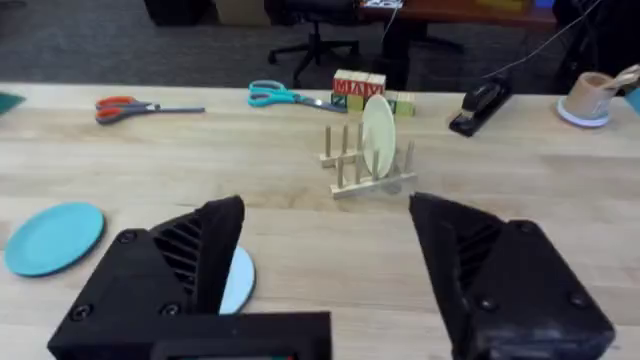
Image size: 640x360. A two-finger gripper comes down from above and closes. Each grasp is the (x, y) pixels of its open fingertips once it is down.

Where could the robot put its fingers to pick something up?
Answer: [[454, 98], [503, 108]]

